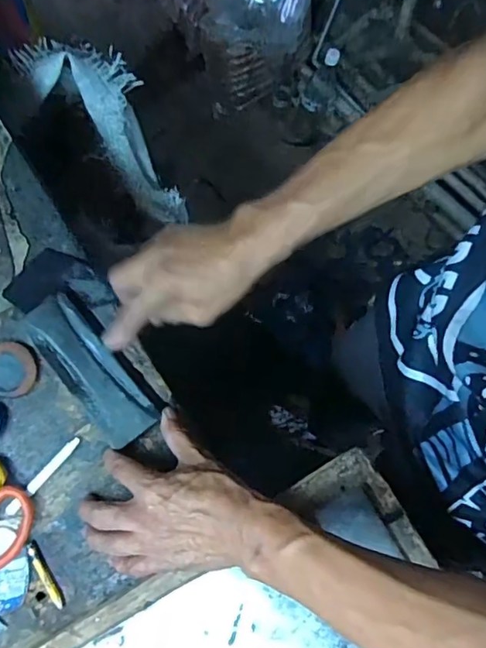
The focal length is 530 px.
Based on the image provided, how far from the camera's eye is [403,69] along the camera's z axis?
4.718ft

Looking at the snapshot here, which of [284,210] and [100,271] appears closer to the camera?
[284,210]

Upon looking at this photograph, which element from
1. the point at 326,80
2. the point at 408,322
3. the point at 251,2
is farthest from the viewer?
the point at 326,80

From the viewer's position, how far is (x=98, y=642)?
15.75 inches

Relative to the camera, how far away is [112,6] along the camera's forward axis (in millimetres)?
1597

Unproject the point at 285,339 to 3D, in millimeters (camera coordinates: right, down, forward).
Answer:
(110, 41, 1381)

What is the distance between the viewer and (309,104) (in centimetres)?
136.6

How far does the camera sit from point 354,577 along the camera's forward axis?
31.6 cm

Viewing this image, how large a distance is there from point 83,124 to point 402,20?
0.981 meters

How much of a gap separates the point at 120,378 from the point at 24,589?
19.7 cm

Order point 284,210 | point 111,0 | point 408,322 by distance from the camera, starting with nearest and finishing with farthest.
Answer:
point 284,210 < point 408,322 < point 111,0

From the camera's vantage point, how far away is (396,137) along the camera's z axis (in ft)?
1.287

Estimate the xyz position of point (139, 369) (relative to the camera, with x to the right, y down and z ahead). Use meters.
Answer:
(-0.096, 0.042, 0.479)

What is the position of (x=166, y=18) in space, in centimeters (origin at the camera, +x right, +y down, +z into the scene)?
(-23.6, -93.3, 162.1)

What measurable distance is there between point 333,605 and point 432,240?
129.1cm

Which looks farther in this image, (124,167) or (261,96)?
(261,96)

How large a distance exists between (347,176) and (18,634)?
46.0 cm

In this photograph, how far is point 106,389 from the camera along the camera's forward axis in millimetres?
461

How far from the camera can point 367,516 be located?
418mm

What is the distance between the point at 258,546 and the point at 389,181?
0.283 meters

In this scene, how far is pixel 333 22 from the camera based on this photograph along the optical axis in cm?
142.8

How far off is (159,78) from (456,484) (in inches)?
56.81

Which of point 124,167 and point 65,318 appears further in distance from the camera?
point 124,167
